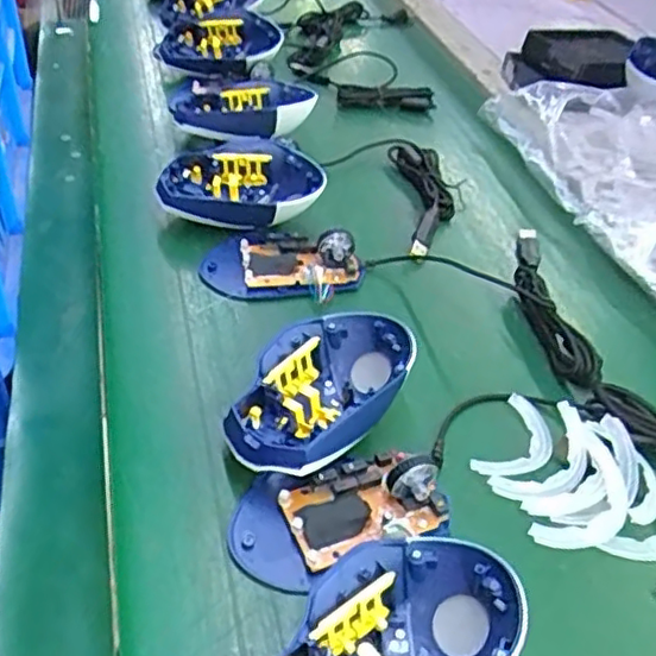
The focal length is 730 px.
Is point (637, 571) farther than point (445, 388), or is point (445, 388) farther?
point (445, 388)

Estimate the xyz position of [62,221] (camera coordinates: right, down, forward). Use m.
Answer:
(-0.194, -0.078, 0.530)

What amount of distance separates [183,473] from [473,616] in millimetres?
161

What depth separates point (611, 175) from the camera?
0.61m

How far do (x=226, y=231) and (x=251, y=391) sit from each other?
169mm

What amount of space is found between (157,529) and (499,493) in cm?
17.9

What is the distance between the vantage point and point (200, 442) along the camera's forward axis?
1.314ft

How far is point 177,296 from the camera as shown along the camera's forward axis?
490 millimetres

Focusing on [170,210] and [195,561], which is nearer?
[195,561]

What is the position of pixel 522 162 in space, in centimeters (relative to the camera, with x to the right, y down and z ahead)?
(16.7, -14.3, 63.3)

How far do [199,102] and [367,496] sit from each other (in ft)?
1.39

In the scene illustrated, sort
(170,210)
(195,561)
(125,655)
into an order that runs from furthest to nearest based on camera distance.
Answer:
1. (170,210)
2. (195,561)
3. (125,655)

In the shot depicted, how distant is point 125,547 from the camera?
34.7 cm

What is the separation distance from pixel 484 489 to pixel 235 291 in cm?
20.6

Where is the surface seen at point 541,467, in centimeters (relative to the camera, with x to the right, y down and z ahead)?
(11.6, 7.6, 39.9)

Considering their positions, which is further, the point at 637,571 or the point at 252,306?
the point at 252,306

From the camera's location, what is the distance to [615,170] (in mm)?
608

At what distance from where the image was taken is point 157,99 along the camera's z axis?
699 millimetres

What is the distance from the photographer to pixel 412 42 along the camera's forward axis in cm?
87.1

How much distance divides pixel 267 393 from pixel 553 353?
19.4 cm

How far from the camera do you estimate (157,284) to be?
1.646 feet

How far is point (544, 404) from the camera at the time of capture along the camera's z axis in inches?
17.19

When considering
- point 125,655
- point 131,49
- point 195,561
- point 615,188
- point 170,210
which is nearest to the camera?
point 125,655
